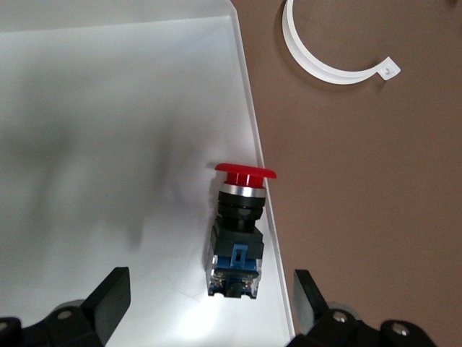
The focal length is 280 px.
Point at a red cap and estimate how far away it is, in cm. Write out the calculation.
Position in the image: (241, 175)
Edges: (243, 185), (246, 165)
Size in the image = sqrt((246 - 243)^2 + (185 - 165)^2) = 20 px
True size: about 1.2 cm
Depth = focal length * true size / size in the image = 280 * 1.2 / 20 = 16.8 cm
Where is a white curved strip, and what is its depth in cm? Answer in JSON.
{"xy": [387, 69], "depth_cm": 36.5}
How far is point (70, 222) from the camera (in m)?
0.193
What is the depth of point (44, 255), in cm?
19.0
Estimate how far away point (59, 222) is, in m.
0.193
